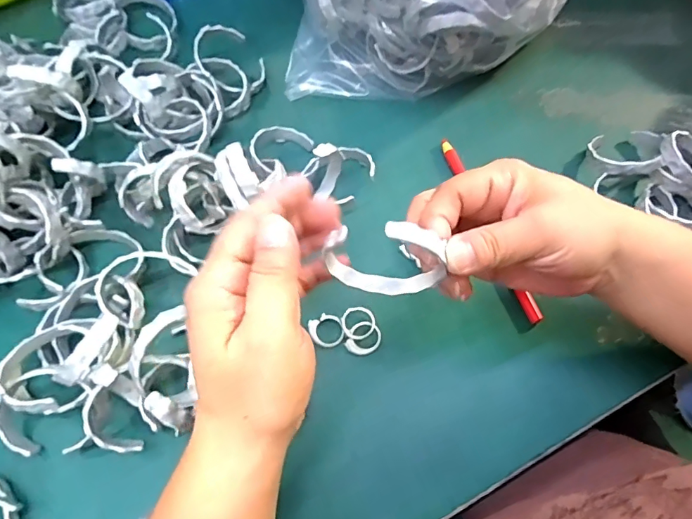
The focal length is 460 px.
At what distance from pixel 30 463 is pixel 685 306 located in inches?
15.01

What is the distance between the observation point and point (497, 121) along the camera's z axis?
15.15 inches

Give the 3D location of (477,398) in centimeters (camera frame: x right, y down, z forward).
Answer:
(8.7, 9.1, 29.3)

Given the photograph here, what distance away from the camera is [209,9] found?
1.510 feet

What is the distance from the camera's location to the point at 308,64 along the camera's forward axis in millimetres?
407

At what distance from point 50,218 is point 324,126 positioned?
0.695 ft

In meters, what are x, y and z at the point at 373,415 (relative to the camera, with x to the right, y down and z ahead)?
(0.018, 0.099, 0.289)

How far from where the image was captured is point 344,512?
0.266m

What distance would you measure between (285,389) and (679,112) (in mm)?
408

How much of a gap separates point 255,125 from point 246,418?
0.917 feet

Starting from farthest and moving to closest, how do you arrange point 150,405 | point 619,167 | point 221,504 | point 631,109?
point 631,109, point 619,167, point 150,405, point 221,504

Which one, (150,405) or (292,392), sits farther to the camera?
(150,405)

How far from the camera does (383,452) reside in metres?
0.280

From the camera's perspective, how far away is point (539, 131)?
0.380 meters

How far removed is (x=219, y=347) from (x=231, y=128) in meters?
0.259

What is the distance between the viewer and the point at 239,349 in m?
0.186

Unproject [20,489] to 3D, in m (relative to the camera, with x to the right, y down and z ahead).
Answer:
(-0.188, 0.134, 0.284)

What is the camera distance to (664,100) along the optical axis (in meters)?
0.383

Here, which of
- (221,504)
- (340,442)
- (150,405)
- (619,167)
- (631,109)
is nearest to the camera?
(221,504)

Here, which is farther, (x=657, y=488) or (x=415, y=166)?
(x=415, y=166)

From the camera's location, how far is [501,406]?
28.9 cm
